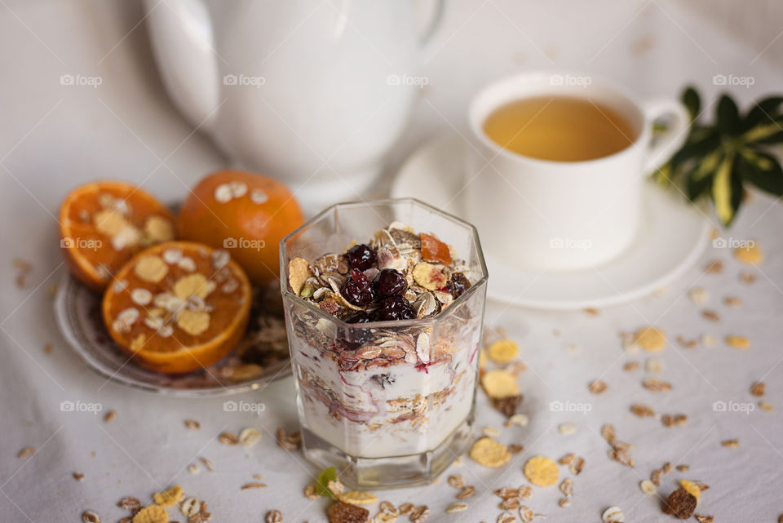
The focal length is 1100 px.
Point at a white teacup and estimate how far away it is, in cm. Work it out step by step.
Location: (564, 189)
Edge pixels: (479, 230), (684, 108)
Span in the image = √((684 - 479)² + (230 - 108)²) = 239 px
Real span ≈ 10.6 cm
Distance = focal length · real span / span in the image = 1100 · 10.6 / 239 = 48.8 cm
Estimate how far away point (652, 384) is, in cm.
46.1
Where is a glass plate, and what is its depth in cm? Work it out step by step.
Location: (208, 381)
Edge pixels: (59, 329), (289, 365)
Span in the image = √((289 - 59)² + (365 - 329)²) = 233 px
Real span ≈ 9.7 cm
Distance = focal length · real span / span in the image = 1100 · 9.7 / 233 = 45.8 cm
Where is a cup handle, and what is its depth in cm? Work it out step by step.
Location: (670, 134)
Edge pixels: (653, 171), (672, 99)
Span in the image = √((672 - 653)² + (171 - 99)²) = 74 px
Real span ≈ 3.4 cm
Distance = focal length · real span / span in the image = 1100 · 3.4 / 74 = 50.5 cm
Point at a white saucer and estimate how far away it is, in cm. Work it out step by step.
Location: (575, 288)
Edge pixels: (391, 190), (680, 273)
Span in the image = √((680 - 391)² + (273 - 190)²) = 301 px
Real span ≈ 13.5 cm
Distance = focal length · real span / span in the image = 1100 · 13.5 / 301 = 49.3 cm
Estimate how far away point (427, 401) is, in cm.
40.1
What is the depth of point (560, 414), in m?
0.45
